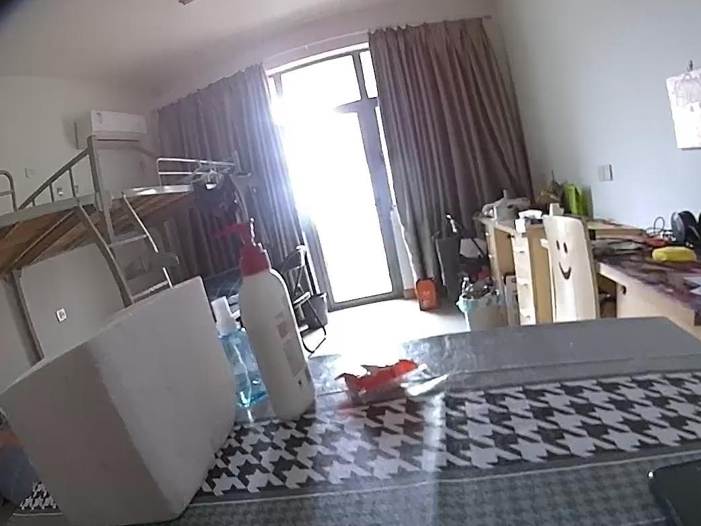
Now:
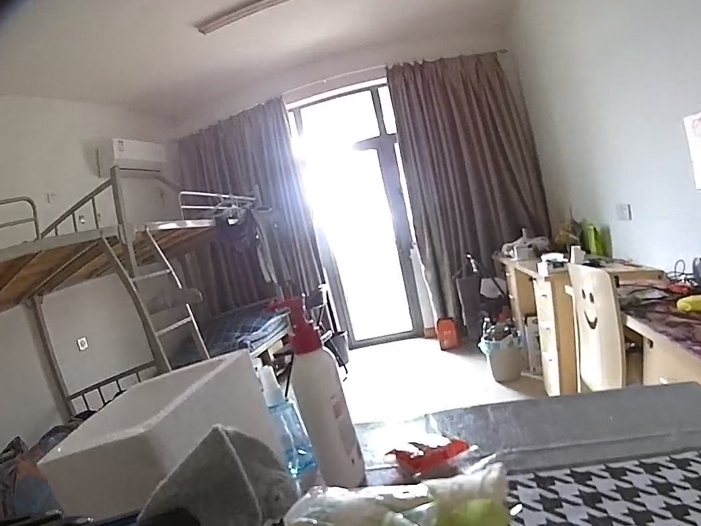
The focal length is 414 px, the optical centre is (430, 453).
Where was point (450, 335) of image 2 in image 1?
[430, 295]
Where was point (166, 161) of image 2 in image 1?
[146, 132]
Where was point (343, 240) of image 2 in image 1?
[322, 203]
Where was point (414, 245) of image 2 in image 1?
[394, 207]
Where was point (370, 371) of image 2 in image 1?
[348, 331]
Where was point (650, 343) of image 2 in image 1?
[623, 289]
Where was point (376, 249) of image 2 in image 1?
[356, 211]
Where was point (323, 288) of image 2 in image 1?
[301, 249]
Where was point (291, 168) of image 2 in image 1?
[270, 133]
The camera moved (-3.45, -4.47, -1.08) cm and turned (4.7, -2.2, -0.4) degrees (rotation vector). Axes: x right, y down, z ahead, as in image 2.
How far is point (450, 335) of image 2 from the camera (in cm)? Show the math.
In image 1: (430, 295)
Lens distortion: too large to triangulate
Depth ≈ 329.4 cm
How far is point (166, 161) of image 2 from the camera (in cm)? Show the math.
In image 1: (146, 132)
Lens distortion: too large to triangulate
Depth ≈ 255.3 cm
